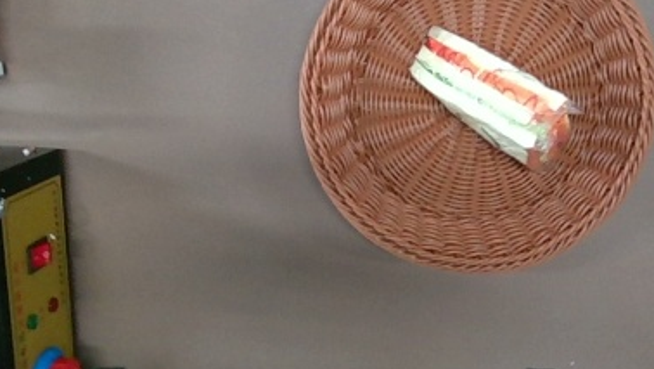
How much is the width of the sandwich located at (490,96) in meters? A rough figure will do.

0.06 meters

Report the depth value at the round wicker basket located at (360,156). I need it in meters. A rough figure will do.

0.60 meters

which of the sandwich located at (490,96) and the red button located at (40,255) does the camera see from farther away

The red button

